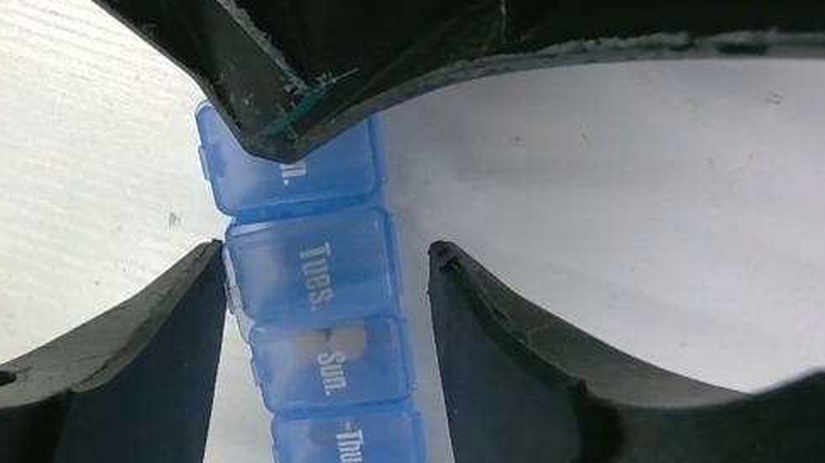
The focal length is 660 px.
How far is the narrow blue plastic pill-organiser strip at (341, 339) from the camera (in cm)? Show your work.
Actual size ≈ 3.6 cm
Opposite edges: (253, 353), (405, 330)
Size in the image = √((405 − 253)² + (353 − 330)²) = 154 px
Distance = focal length × actual size / size in the image = 660 × 3.6 / 154 = 15.4 cm
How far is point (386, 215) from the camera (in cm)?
14.6
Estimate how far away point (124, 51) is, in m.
0.158
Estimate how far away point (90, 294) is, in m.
0.183
